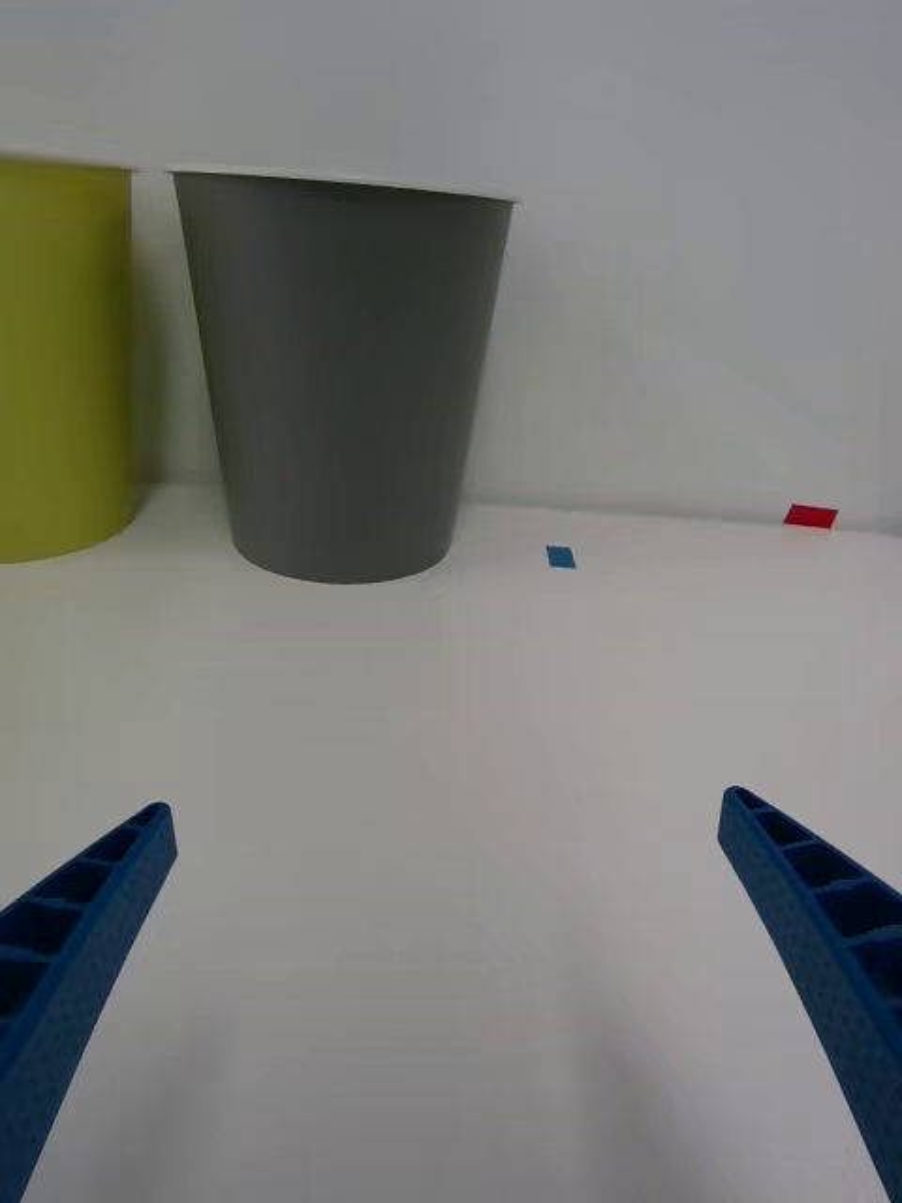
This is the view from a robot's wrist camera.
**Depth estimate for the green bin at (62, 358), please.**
Roughly 42.6 centimeters.

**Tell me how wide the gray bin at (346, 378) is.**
Roughly 16.9 centimeters.

